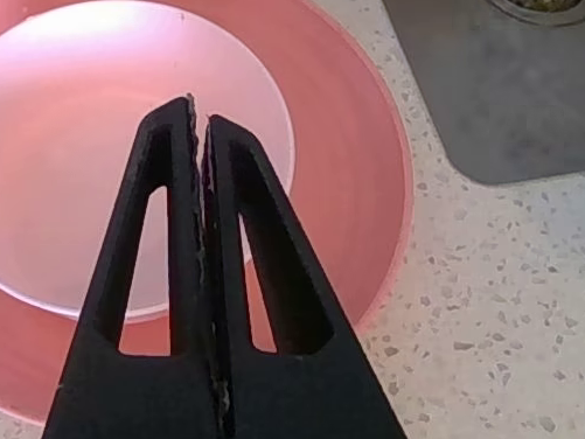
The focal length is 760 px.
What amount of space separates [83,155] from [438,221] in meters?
0.13

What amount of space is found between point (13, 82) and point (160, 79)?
49mm

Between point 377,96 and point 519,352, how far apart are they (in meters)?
0.10

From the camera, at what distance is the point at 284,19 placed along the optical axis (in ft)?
0.94

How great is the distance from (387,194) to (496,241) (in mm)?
53

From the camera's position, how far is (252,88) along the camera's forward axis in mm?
240

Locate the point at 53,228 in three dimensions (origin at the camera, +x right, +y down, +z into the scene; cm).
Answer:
(-7.7, 0.3, 23.6)

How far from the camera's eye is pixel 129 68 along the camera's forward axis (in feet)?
0.82

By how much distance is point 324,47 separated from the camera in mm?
285

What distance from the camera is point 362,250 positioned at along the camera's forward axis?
0.853 feet

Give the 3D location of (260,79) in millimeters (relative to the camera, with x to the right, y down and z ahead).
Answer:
(-10, -43, 238)

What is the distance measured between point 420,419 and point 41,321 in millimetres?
126

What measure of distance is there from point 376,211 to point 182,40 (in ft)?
0.28

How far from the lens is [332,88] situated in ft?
0.92

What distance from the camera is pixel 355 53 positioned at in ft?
0.93

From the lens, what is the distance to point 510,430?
267mm

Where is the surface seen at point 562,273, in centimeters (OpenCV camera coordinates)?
(9.1, 1.8, 29.5)

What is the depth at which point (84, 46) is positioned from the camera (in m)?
0.24
